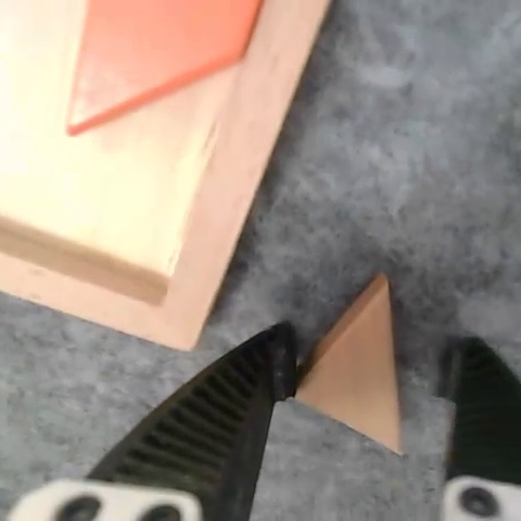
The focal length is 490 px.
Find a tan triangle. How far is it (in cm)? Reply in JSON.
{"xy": [348, 384], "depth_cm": 11.4}
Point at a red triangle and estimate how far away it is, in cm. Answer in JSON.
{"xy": [145, 48], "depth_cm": 8.3}
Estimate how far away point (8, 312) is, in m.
0.120
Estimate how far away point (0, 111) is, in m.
0.098
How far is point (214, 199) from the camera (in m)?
0.096
